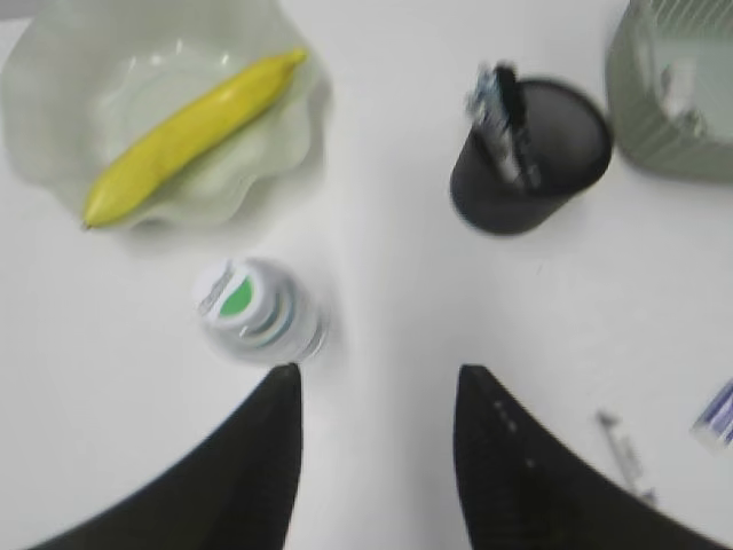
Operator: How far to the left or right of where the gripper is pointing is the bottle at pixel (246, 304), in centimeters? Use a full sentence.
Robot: The off-center distance of the bottle at pixel (246, 304) from the gripper centerline is 5.3 cm left.
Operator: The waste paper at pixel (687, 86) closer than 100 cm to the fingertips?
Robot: Yes
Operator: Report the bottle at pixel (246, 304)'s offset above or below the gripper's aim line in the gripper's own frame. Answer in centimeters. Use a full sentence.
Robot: In the end effector's frame, the vertical correction needed to align with the bottle at pixel (246, 304) is 2.8 cm down.
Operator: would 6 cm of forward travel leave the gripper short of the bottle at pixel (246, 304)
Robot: Yes
